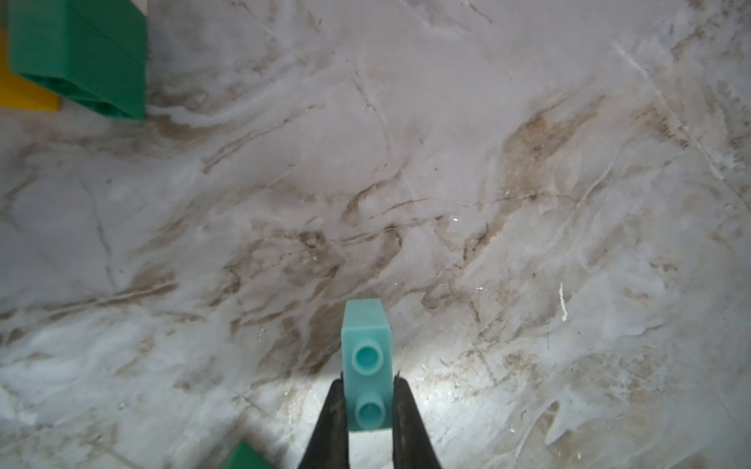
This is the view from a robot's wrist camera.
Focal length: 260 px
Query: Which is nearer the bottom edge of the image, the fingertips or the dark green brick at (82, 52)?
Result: The fingertips.
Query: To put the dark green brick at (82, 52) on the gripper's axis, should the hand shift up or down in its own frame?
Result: Up.
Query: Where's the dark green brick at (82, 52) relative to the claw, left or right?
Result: Left.
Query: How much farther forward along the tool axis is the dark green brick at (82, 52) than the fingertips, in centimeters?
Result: Approx. 3.7 cm.
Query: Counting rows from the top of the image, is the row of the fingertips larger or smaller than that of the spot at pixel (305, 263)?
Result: Larger.
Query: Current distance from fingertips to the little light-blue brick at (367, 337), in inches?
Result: Approx. 1.0 in.
